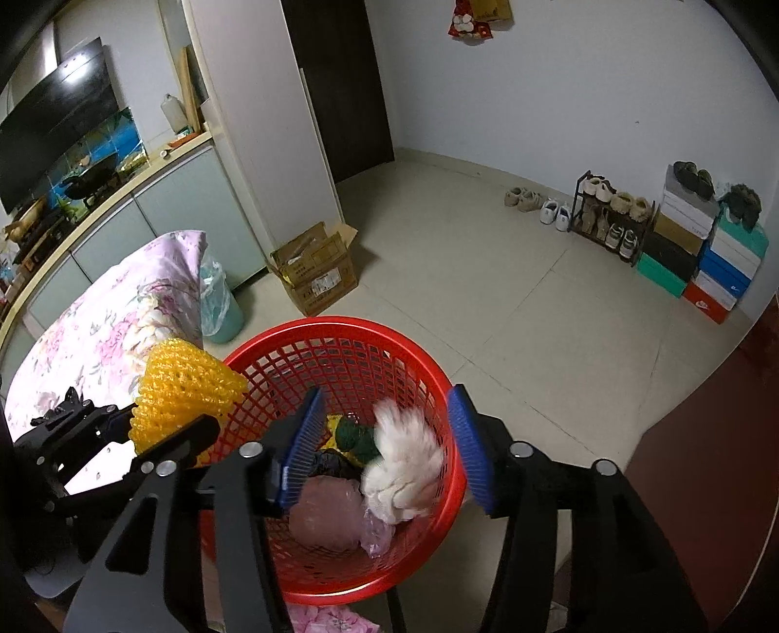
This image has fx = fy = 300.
In the real world, how wide is the cardboard box seen at (315,269)?
Approximately 28.1 cm.
I want to know how far the shoe rack is from the camera.
Depth: 115.7 cm.
what is distance of the red basket to the camera
Its depth is about 24.7 cm.
What depth does the camera see the cardboard box seen at (315,269) at?
About 106.0 cm from the camera.
